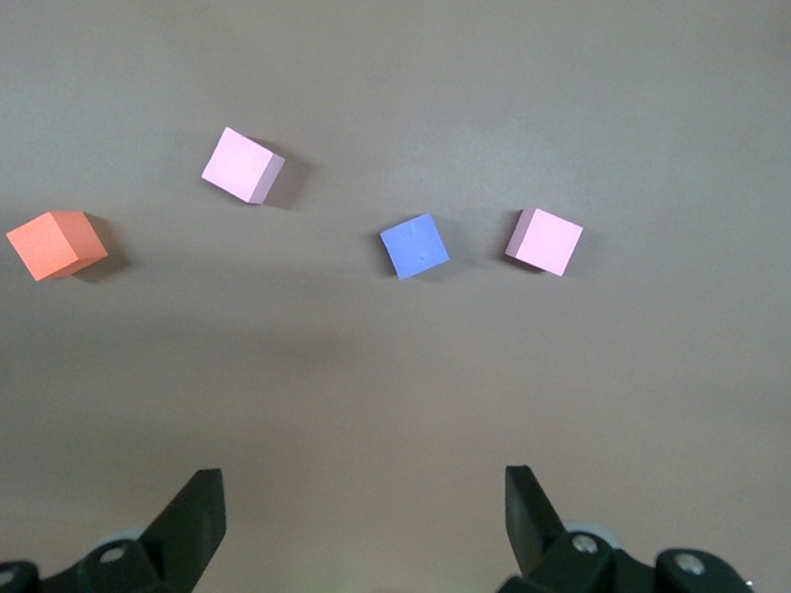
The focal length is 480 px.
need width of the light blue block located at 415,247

approx. 6.0 cm

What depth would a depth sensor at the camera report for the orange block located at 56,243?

approx. 54.5 cm

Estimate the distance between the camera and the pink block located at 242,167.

approx. 52.9 cm

